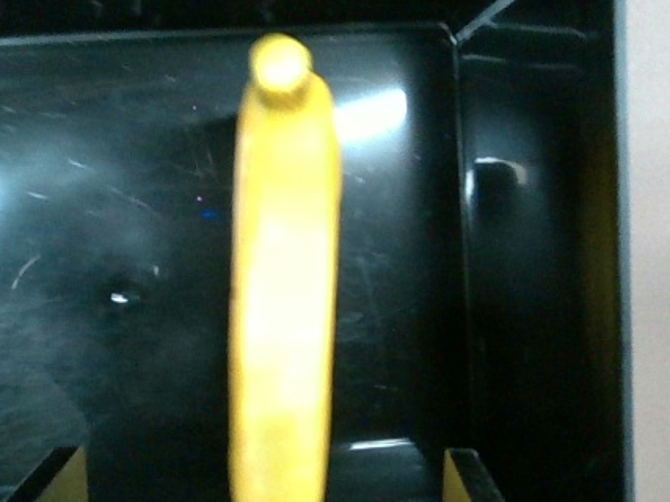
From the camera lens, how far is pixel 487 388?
27.4 cm

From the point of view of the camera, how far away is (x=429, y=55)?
0.269 m

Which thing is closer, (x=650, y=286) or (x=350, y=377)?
(x=350, y=377)

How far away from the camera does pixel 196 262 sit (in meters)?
0.255

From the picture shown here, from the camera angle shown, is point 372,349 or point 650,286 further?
point 650,286

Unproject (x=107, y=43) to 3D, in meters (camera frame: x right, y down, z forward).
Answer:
(-0.093, -0.085, 0.242)

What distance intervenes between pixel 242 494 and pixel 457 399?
0.361ft

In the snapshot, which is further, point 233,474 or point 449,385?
point 449,385

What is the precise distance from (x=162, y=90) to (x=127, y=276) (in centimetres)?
7.9

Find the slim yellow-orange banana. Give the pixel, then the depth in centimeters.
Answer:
(287,309), 22.4 centimeters

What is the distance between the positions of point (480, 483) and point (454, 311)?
0.489 feet

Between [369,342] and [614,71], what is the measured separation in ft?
0.480

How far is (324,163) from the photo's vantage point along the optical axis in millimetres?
208

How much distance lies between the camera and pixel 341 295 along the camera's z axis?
26.9 cm

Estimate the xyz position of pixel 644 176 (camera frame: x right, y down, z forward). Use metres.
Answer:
(0.145, -0.035, 0.293)

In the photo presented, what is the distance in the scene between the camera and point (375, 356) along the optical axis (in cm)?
27.3

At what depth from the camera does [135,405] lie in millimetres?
254

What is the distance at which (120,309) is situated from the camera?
0.820ft
